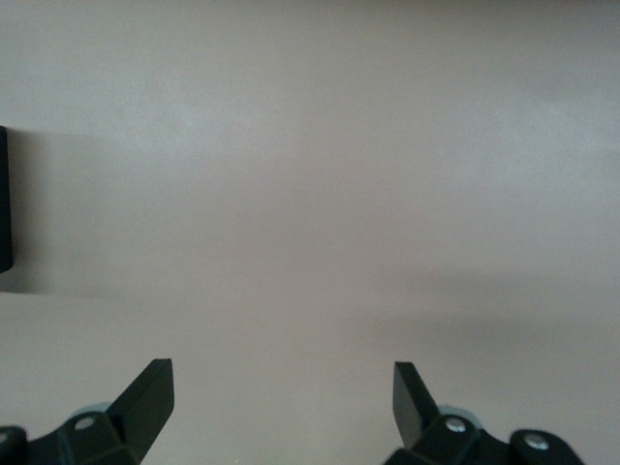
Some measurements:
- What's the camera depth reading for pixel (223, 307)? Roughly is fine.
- It's 59 cm away.
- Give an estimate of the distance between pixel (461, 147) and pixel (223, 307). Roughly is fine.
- I'd say 44 cm.
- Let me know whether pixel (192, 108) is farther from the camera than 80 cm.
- Nope.
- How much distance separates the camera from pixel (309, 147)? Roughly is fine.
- That's 55 cm.
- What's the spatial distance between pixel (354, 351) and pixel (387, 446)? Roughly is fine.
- Approximately 18 cm.
